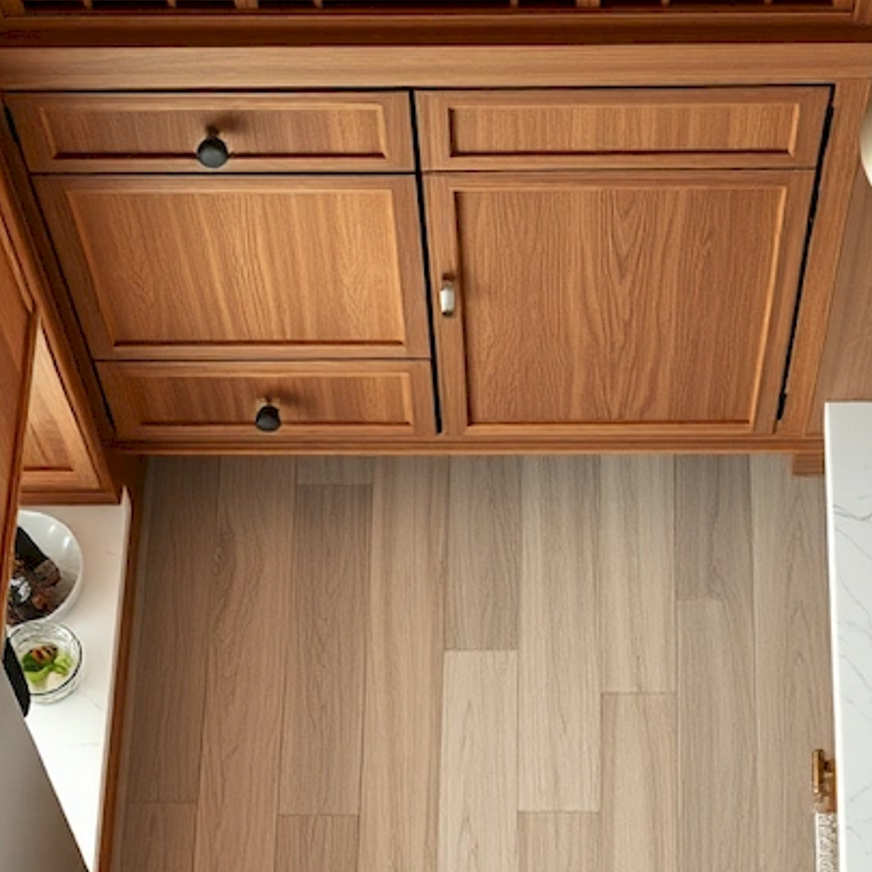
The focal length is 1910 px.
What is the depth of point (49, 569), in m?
3.197
